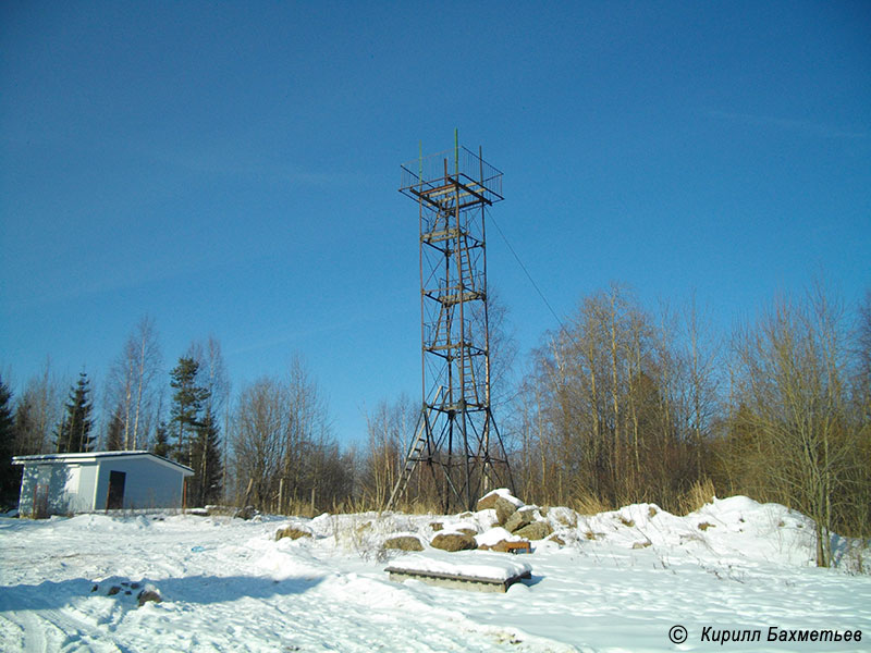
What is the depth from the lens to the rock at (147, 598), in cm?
878.1
